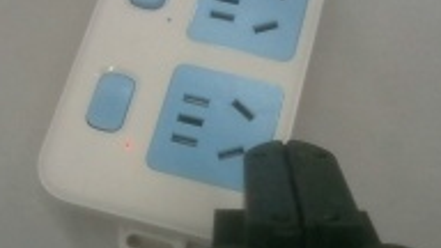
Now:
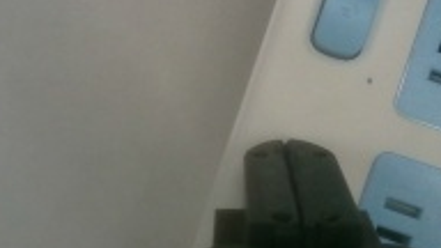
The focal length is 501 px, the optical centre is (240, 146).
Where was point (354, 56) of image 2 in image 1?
[158, 6]
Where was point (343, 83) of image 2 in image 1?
[151, 23]
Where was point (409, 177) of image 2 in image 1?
[200, 79]
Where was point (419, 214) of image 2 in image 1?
[207, 104]
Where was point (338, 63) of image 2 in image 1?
[148, 11]
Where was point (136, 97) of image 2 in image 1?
[23, 73]
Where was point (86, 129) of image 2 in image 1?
out of view
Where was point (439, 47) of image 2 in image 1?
out of view
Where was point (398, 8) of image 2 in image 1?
out of view
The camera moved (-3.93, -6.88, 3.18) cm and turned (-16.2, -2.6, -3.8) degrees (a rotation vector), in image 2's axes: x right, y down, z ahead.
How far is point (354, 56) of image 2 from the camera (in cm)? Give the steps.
Same point in image 1: (158, 6)
Lens distortion: small
Corrected for the turn = (158, 6) rotated by (16.2, 2.6, 3.8) degrees = (188, -168)
Shift in y = -168 - 56 = -224 px
Pixels from centre = -168 - 146 = -314 px
Depth = (focal length × move down - pixels from centre × move ahead) / shift = (501 × (-6.88) - (-314) × 3.18) / (-224) = (-3446.88 - (-998.52)) / (-224) = -2448.36 / (-224) = 10.9 cm
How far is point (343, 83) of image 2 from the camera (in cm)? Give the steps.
Same point in image 1: (151, 23)
Lens distortion: small
Corrected for the turn = (151, 23) rotated by (16.2, 2.6, 3.8) degrees = (179, -147)
Shift in y = -147 - 83 = -230 px
Pixels from centre = -147 - 146 = -293 px
Depth = (focal length × move down - pixels from centre × move ahead) / shift = (501 × (-6.88) - (-293) × 3.18) / (-230) = (-3446.88 - (-931.74)) / (-230) = -2515.14 / (-230) = 10.9 cm
